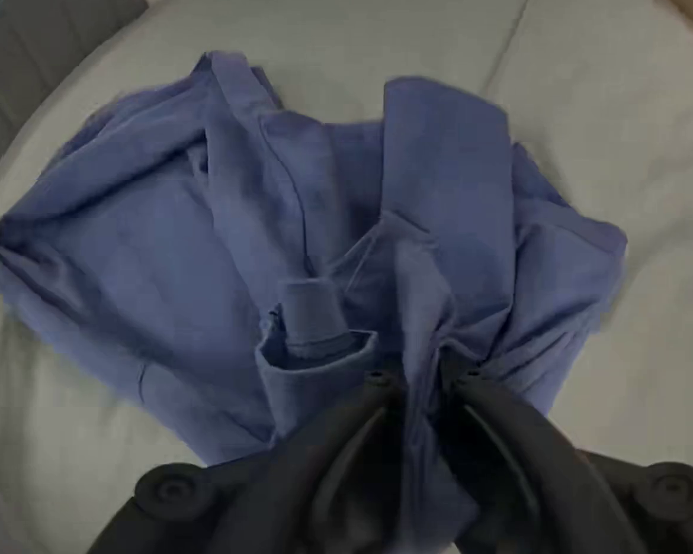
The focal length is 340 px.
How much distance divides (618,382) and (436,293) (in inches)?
4.08

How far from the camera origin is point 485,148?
141 mm

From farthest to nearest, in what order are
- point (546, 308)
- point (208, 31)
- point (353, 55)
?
point (208, 31) → point (353, 55) → point (546, 308)

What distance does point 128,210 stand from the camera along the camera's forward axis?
0.224m

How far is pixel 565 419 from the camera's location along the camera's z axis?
4.80 inches

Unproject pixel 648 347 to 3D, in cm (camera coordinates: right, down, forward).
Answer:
(14.7, 4.4, 12.0)

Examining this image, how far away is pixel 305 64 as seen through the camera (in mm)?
270

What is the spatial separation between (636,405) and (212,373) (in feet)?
0.673

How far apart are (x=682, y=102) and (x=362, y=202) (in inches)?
12.53

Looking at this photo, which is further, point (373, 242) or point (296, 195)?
point (296, 195)

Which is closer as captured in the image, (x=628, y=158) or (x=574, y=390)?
(x=574, y=390)

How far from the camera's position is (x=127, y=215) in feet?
0.731

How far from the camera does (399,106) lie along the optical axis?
6.00 inches

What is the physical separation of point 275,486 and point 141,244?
0.202 m

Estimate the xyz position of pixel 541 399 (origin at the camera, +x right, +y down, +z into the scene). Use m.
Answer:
(0.076, 0.054, 0.118)

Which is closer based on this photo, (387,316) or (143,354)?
(387,316)

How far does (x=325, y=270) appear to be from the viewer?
0.149 m

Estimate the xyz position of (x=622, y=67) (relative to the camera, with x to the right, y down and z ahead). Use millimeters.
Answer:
(257, -194, 198)

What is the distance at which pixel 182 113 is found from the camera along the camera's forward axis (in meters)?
0.223

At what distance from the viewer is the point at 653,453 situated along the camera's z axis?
3.98 inches

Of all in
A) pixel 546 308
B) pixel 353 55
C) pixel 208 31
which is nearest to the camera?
pixel 546 308

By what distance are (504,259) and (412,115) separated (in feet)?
0.277

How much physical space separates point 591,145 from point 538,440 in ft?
0.679
